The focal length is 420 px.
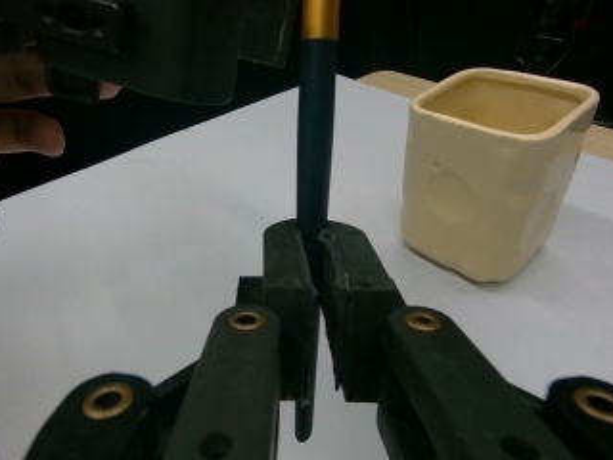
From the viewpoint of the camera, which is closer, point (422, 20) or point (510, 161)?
point (510, 161)

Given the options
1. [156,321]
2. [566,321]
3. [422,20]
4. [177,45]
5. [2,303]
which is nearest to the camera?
[177,45]

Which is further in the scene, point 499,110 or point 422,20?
point 422,20

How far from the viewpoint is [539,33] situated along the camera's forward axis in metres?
1.68

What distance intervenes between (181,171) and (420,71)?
1.57m

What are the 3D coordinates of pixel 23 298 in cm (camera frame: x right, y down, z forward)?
(-21.7, 5.2, 30.3)

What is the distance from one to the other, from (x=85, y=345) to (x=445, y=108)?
282 mm

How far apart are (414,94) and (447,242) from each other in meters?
0.37

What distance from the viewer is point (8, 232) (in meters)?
0.37

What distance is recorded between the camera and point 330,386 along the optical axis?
0.23 m

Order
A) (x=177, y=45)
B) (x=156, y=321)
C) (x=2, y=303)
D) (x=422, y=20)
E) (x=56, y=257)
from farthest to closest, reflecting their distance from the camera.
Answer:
(x=422, y=20), (x=56, y=257), (x=2, y=303), (x=156, y=321), (x=177, y=45)

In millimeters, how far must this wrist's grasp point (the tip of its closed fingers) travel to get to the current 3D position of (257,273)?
197

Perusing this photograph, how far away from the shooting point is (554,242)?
304mm

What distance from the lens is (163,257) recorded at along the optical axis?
12.87 inches

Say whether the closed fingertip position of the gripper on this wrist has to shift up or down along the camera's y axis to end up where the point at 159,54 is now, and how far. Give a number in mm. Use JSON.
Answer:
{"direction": "up", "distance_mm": 37}

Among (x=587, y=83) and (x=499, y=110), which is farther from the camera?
(x=587, y=83)

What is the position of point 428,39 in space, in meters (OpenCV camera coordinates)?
(0.476, -0.750, 1.671)

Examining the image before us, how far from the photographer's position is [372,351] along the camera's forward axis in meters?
0.07

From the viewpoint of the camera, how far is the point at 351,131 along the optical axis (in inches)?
18.55

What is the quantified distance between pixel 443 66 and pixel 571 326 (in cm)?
168.2

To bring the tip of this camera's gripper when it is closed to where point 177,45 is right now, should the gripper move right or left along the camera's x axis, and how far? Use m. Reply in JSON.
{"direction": "left", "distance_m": 0.022}

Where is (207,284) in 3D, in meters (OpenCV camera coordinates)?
(-0.072, 0.040, 0.300)

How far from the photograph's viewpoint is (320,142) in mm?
81

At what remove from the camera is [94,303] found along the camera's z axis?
0.29 meters

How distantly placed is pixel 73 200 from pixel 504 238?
1.263ft

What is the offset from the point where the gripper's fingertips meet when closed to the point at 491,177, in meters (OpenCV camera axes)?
(0.097, -0.034, 0.113)

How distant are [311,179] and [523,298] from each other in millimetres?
234
